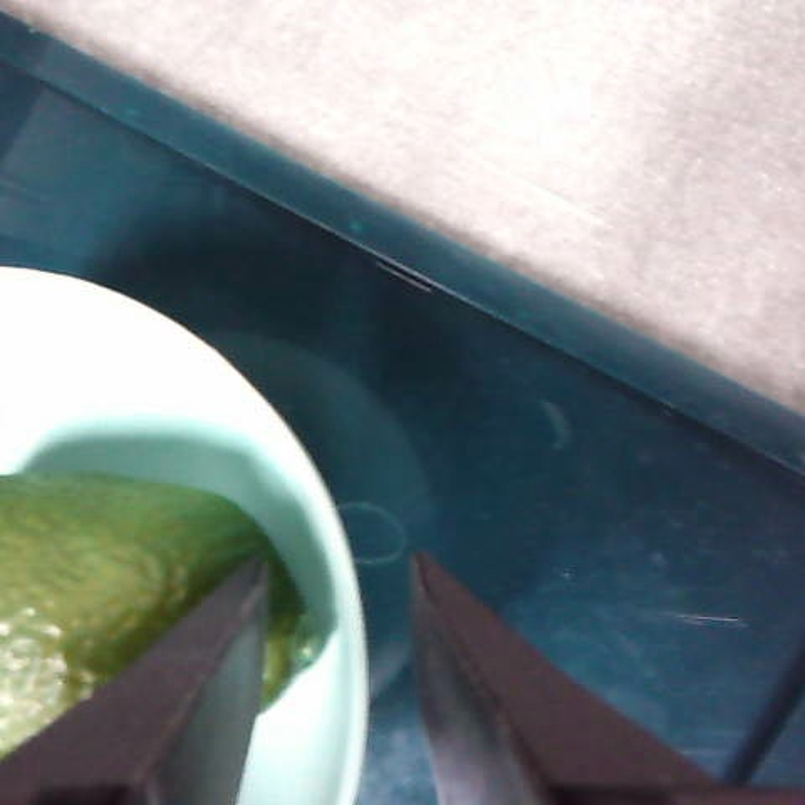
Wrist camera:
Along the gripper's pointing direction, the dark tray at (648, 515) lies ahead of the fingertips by 0.024 m.
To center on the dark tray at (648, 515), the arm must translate right.
